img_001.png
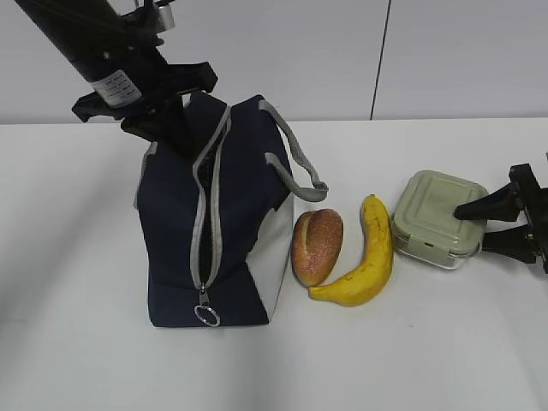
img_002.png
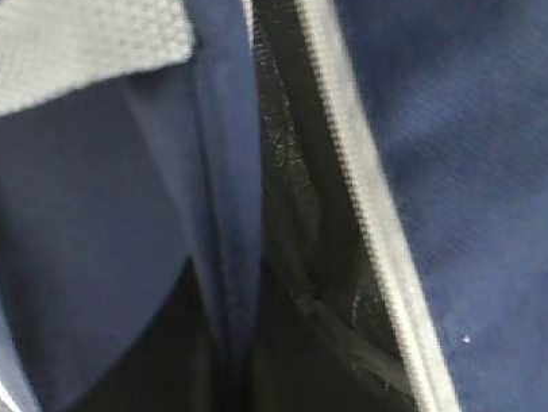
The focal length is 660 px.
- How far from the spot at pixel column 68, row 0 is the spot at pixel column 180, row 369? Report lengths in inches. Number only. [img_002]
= 2.1
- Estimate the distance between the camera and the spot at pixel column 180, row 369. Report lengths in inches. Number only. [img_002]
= 3.2
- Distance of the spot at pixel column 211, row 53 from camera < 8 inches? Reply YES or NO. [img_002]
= YES
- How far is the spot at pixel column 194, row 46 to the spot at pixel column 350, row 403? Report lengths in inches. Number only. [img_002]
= 2.0
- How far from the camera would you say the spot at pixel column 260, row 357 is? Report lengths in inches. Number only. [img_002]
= 3.4
